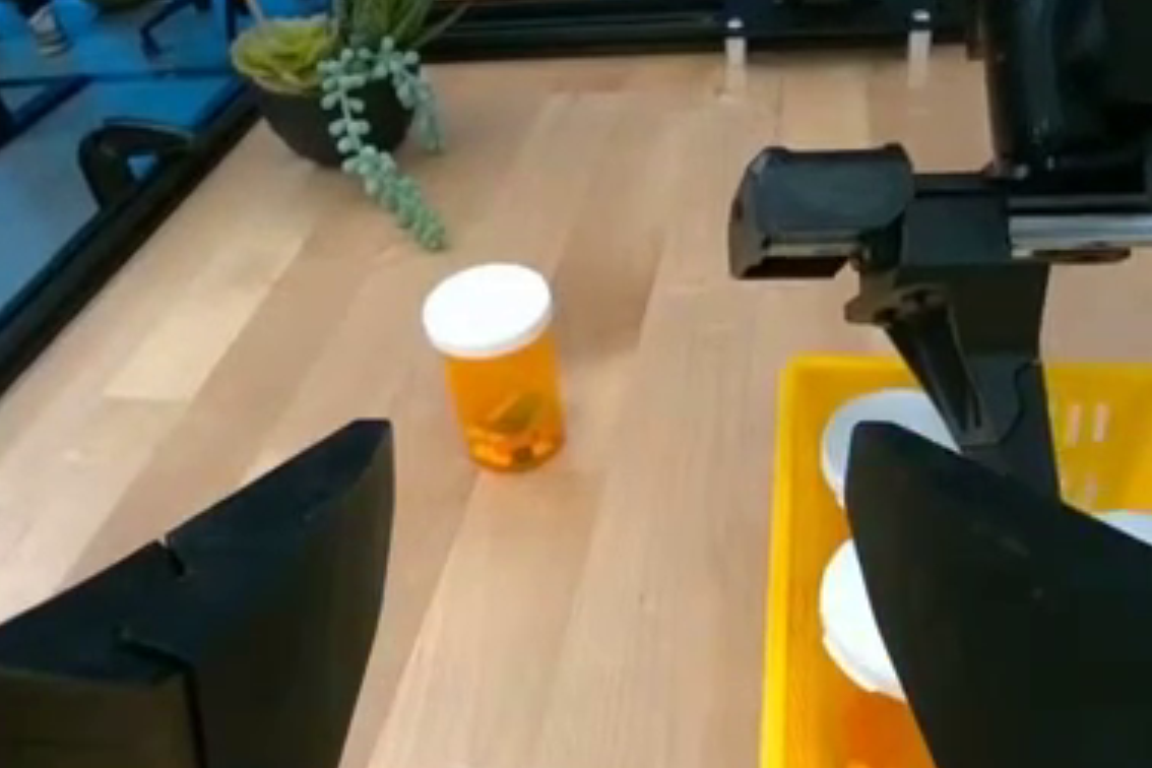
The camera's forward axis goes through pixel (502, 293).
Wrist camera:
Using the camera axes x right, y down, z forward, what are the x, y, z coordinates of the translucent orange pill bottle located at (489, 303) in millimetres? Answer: (-5, 3, 350)
